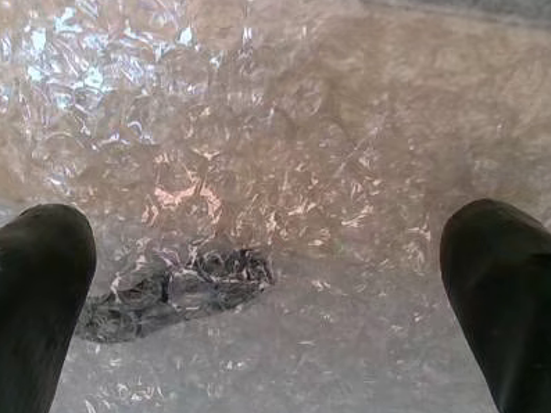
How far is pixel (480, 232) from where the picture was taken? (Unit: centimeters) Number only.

9.1

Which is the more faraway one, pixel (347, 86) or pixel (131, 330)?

pixel (131, 330)

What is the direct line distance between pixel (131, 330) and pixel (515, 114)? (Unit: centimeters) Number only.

9.4

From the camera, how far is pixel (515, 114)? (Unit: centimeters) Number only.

10.6

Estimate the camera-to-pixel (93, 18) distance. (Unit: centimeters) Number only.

10.1

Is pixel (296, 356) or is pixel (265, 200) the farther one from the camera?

pixel (296, 356)

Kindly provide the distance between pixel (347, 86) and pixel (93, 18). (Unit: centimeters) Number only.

4.8

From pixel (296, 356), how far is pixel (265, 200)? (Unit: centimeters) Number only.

4.4

